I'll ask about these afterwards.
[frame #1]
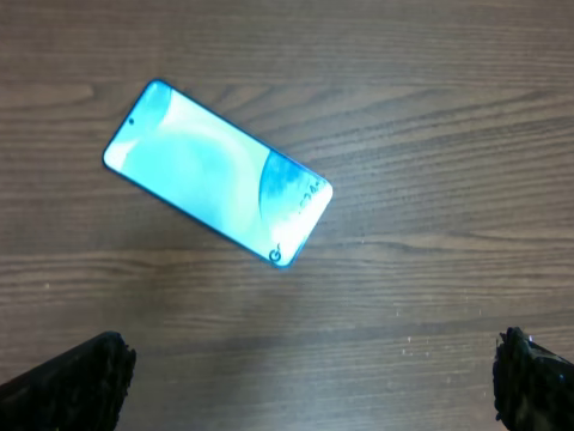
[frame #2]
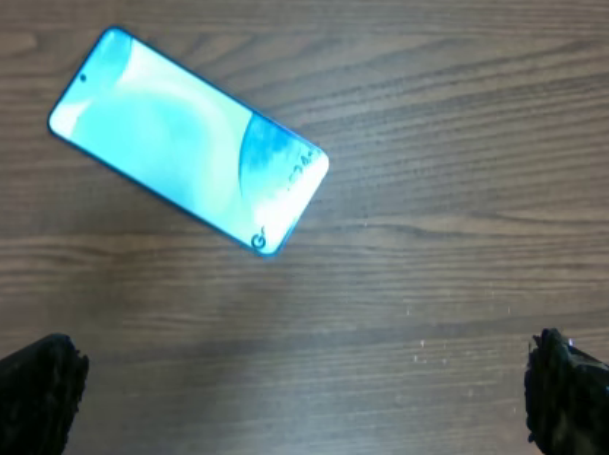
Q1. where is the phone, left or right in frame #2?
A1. Left

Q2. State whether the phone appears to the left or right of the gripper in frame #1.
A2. Left

